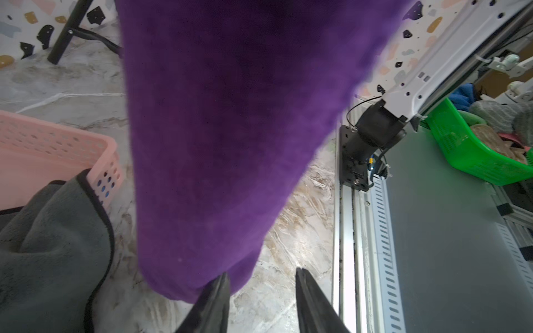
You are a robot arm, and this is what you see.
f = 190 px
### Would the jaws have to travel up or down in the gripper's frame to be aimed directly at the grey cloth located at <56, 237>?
down

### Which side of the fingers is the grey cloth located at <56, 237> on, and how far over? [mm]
left by 186

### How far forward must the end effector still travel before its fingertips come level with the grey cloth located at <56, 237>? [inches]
2.4

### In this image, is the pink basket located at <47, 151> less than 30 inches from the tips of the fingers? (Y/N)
Y

